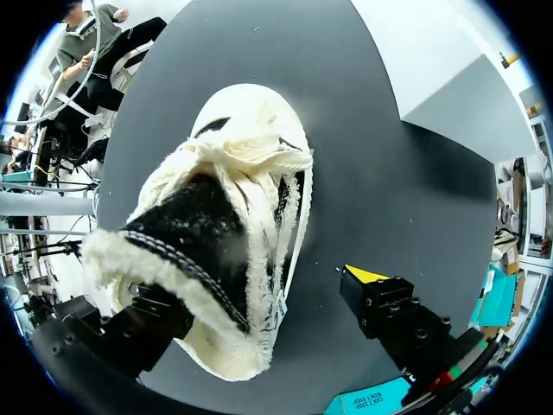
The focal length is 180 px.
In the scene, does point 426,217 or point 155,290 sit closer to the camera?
point 155,290

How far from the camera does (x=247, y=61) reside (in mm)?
159

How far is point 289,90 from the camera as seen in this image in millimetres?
158

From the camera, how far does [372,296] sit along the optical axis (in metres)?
0.07

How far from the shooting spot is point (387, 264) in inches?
6.01

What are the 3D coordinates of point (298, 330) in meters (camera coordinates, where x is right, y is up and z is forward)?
(0.021, -0.128, 0.154)

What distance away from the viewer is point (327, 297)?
15.4cm

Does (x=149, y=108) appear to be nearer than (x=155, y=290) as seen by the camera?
No

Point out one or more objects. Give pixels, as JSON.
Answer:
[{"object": "shoe", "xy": [234, 216]}]

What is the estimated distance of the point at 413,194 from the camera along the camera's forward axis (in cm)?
15.3

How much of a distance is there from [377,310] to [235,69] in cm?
24.1

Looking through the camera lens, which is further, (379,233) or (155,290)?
(379,233)

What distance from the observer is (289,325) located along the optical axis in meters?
0.15

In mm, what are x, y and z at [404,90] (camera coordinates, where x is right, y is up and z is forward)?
(140, 127, 132)

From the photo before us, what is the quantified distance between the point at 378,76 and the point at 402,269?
22.6cm

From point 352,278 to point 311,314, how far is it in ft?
0.31

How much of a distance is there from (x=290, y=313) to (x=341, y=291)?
0.247 feet

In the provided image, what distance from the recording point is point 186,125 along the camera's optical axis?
6.29 inches
